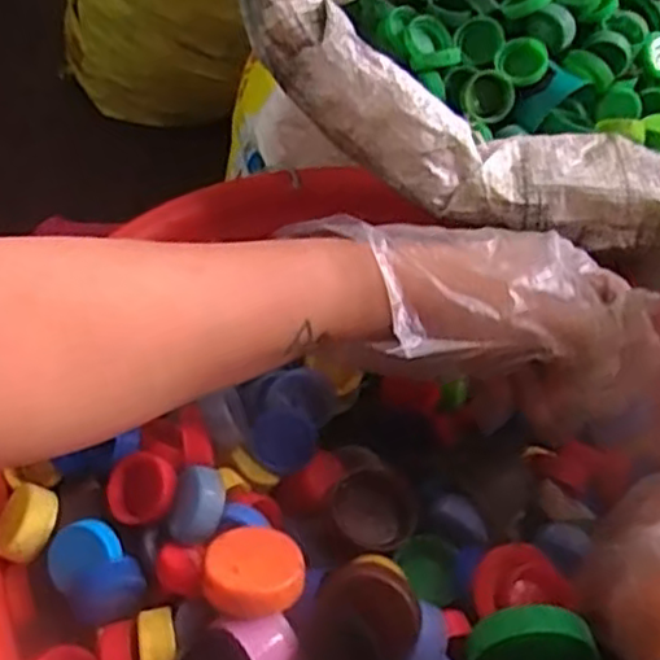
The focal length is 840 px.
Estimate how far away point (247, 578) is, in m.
0.319
